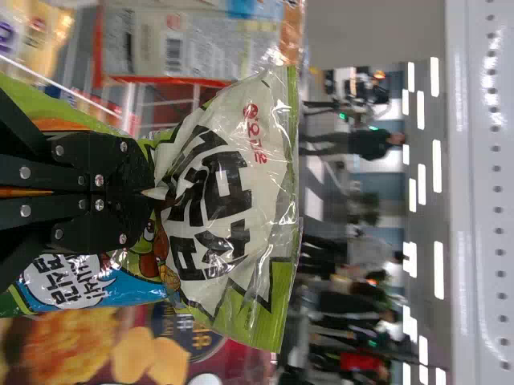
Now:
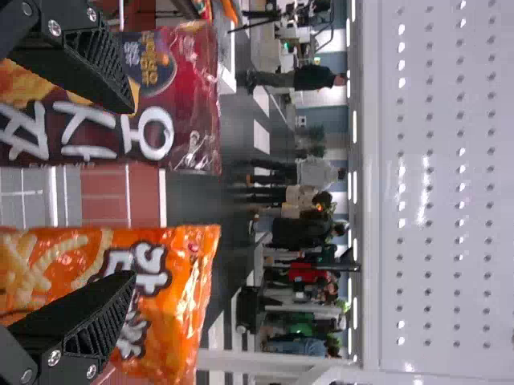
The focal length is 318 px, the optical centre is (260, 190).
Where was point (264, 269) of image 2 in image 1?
[310, 346]
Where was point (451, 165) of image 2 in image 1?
out of view
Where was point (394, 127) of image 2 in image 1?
out of view
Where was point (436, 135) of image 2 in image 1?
out of view
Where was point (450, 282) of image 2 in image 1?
out of view
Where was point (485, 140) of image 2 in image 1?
out of view
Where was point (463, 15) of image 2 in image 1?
out of view
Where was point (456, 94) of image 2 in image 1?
out of view
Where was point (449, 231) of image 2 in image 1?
out of view
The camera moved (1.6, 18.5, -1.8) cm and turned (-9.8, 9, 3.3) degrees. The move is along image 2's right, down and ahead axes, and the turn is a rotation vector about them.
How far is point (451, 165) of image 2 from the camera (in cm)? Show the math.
Match in image 1: out of view, so can't triangulate
Depth ≈ 27.8 cm
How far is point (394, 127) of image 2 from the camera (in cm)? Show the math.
Match in image 1: out of view, so can't triangulate
Depth ≈ 28.5 cm
